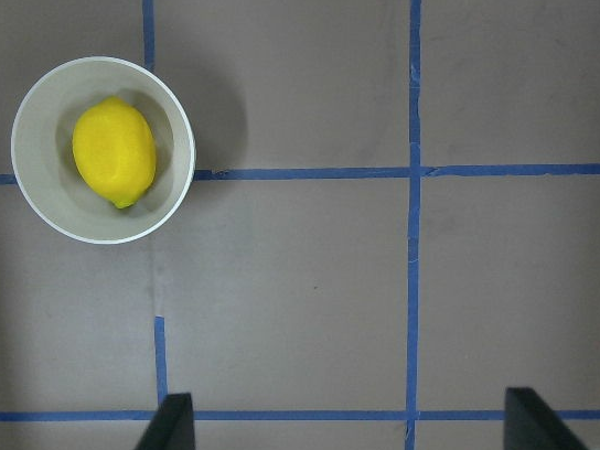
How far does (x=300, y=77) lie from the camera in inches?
18.45

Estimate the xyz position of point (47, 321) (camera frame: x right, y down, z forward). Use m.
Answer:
(-0.248, 0.095, 0.509)

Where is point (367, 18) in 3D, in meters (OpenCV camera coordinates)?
(0.061, -0.187, 0.459)

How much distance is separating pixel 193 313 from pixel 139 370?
8.0 cm

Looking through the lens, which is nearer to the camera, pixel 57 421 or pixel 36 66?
pixel 36 66

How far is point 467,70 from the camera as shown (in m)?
0.461

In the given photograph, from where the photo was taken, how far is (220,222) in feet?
1.607

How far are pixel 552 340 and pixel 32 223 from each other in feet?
1.681

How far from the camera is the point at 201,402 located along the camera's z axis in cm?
51.3

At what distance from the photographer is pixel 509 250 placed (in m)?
0.480

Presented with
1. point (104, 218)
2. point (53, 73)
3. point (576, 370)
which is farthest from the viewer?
point (576, 370)

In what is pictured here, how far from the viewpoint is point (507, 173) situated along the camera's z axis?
1.546 ft

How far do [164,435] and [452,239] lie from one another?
0.401 metres

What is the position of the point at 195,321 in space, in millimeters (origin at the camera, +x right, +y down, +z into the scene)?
(-101, 94, 503)

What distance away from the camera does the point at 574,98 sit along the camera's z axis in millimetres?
460

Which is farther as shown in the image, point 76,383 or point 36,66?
point 76,383

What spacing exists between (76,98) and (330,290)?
286 millimetres

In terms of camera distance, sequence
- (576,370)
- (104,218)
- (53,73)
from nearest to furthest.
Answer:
(53,73) → (104,218) → (576,370)

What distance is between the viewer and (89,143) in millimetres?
429

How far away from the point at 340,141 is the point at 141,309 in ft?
0.824

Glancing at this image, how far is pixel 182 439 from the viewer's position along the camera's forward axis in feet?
0.444

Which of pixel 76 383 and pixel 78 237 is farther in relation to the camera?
pixel 76 383

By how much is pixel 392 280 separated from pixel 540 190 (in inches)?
6.34
